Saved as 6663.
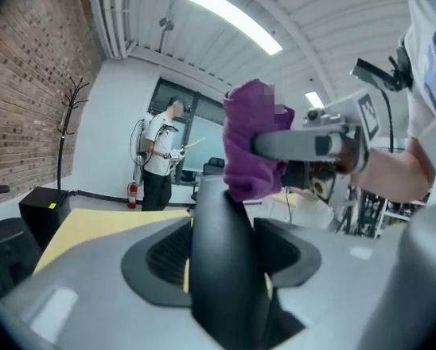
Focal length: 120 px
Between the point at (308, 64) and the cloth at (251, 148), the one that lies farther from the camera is the point at (308, 64).
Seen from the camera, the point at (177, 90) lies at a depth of 2.2 m.
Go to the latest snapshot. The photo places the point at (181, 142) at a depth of 2.5 m.
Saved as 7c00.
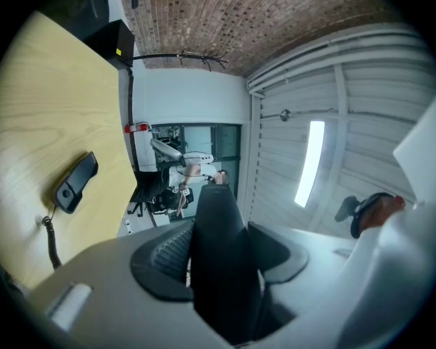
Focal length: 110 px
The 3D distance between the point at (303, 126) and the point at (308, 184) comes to 1.0 m.
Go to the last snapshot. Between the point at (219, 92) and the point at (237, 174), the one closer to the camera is the point at (219, 92).
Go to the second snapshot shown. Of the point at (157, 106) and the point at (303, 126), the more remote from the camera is the point at (157, 106).
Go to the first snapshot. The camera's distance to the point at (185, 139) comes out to 2.4 m.
